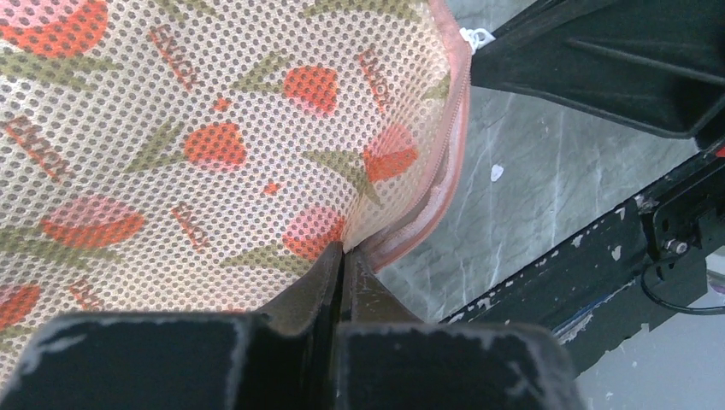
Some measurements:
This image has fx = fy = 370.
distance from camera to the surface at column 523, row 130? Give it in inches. Roughly 8.9 inches.
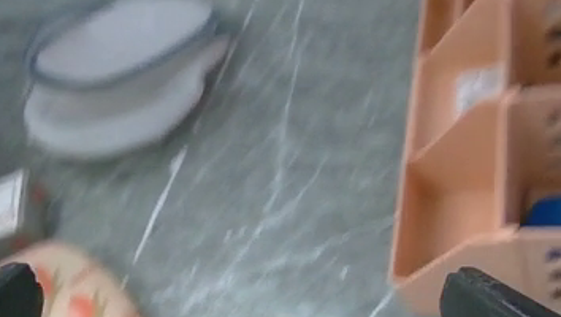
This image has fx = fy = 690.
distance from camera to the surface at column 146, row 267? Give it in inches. Roughly 19.3 inches.
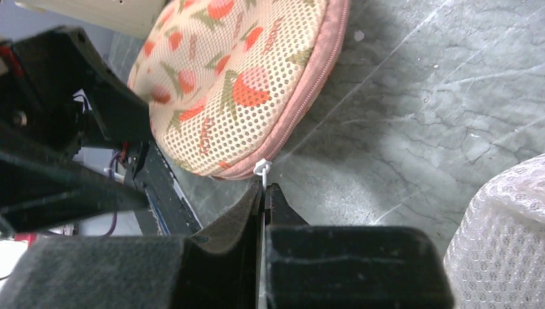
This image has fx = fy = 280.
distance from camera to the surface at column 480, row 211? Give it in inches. Roughly 4.3 inches.
